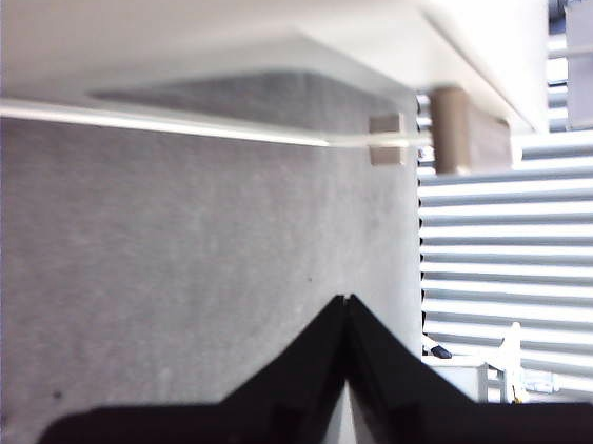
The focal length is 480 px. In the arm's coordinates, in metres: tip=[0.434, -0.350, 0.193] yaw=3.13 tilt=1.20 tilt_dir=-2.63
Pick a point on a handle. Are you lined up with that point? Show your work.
Handle: pixel (469, 143)
Going straight down, the gripper lands: left of the image
Error right in the image ≈ 0.041 m
Error up in the image ≈ 0.056 m
Image right, in the arm's axes = (cos(yaw), sin(yaw)) = (cos(3.13), sin(3.13)) = (-1.000, 0.012)
Image up, in the arm's axes = (-sin(yaw), cos(yaw)) = (-0.012, -1.000)
Move = error right × image right + error up × image up = 0.041 × (-1.000, 0.012) + 0.056 × (-0.012, -1.000) = (-0.042, -0.056) m
Target = tip + move = (0.434, -0.350) + (-0.042, -0.056) = (0.392, -0.406) m
Length of the move = √((-0.042)² + (-0.056)²) = 0.070 m
Lined up (within 0.02 m)? 0.070 ≥ 0.02, so no
